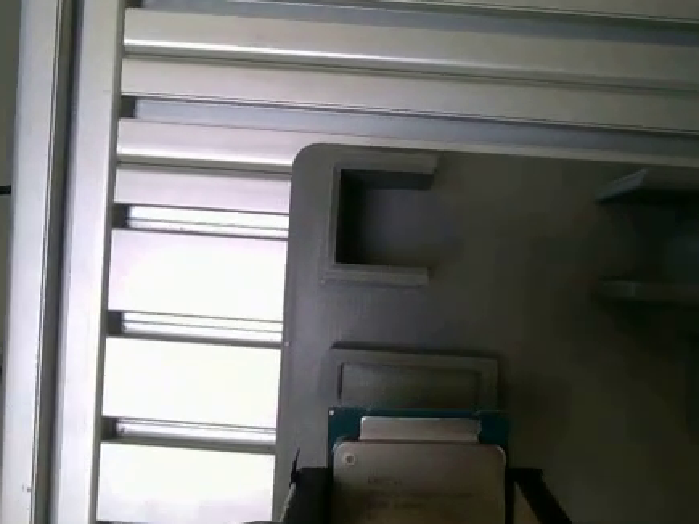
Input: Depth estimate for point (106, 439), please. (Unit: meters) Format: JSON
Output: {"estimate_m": 0.236}
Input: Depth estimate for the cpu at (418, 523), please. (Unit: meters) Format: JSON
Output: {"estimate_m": 0.151}
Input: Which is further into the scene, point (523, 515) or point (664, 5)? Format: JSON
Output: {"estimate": "point (664, 5)"}
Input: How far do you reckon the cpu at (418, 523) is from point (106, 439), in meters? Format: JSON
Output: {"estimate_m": 0.138}
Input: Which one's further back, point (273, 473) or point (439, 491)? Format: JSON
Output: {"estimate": "point (273, 473)"}
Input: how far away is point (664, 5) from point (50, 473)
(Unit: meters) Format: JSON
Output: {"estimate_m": 0.284}
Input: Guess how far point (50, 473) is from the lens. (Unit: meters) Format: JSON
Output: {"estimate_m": 0.237}
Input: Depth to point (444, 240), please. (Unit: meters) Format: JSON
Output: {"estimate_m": 0.224}
